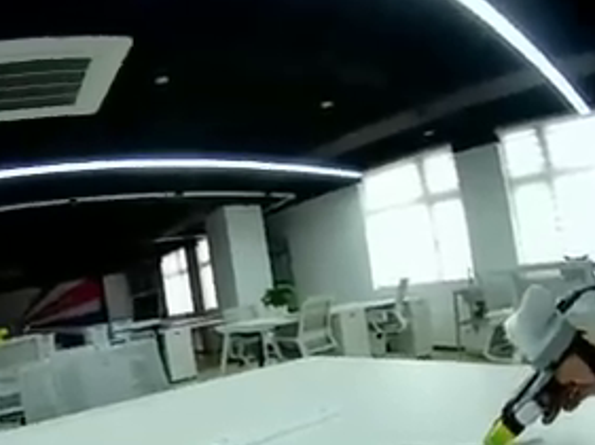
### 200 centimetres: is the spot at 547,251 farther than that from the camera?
Yes.

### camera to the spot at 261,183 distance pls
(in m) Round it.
6.14 metres.

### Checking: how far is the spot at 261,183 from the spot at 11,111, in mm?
3948 millimetres.

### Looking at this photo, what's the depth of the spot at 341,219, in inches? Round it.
254 inches.

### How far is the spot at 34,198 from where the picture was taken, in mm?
4487 millimetres.

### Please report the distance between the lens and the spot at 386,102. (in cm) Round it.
412 centimetres.

